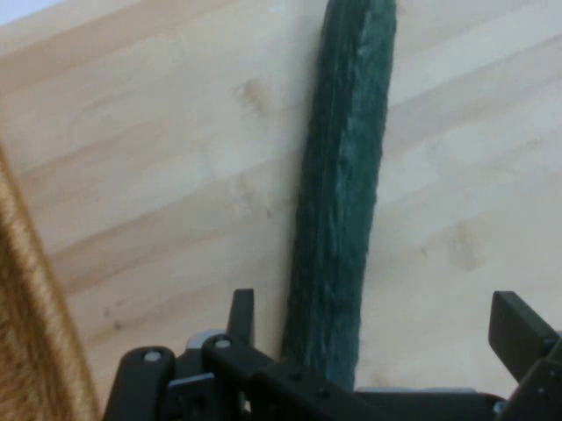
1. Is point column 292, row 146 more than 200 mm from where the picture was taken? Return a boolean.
true
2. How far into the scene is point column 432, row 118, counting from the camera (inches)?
12 in
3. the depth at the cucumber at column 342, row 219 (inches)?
10 in
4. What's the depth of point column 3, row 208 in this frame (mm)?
206 mm
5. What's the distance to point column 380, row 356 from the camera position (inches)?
10 in
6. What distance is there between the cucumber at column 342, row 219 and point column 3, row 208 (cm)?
14 cm
